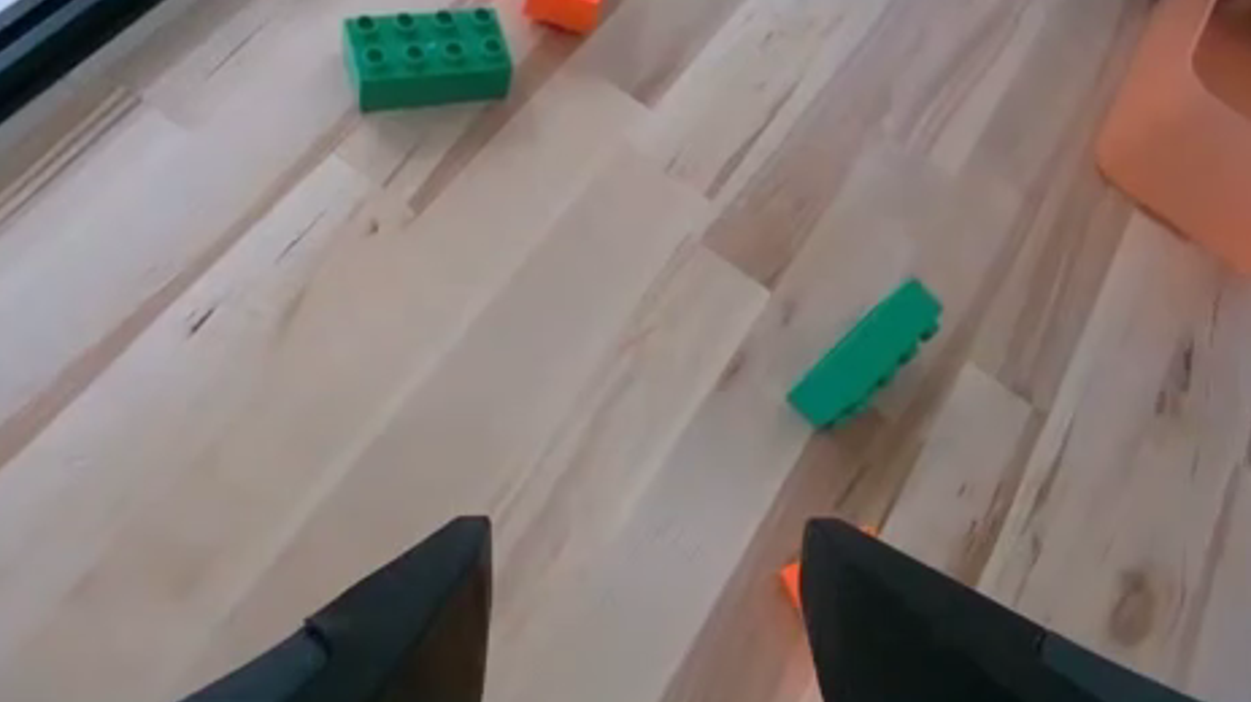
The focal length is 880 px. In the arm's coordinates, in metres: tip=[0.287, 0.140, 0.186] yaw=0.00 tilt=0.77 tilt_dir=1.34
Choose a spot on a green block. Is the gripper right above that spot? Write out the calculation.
Green block: pixel (428, 60)
Spot straight below the gripper: (482, 698)
Error right in the image ≈ -0.036 m
Error up in the image ≈ 0.245 m
Image right, in the arm's axes = (cos(yaw), sin(yaw)) = (cos(0.00), sin(0.00)) = (1.000, 0.000)
Image up, in the arm's axes = (-sin(yaw), cos(yaw)) = (0.000, 1.000)
Move = error right * image right + error up * image up = -0.036 * (1.000, 0.000) + 0.245 * (0.000, 1.000) = (-0.036, 0.245) m
New position = tip + move = (0.287, 0.140) + (-0.036, 0.245) = (0.251, 0.385) m
Length of the move = sqrt((-0.036)^2 + 0.245^2) = 0.248 m
Lined up (within 0.02 m)? 0.248 >= 0.02, so no
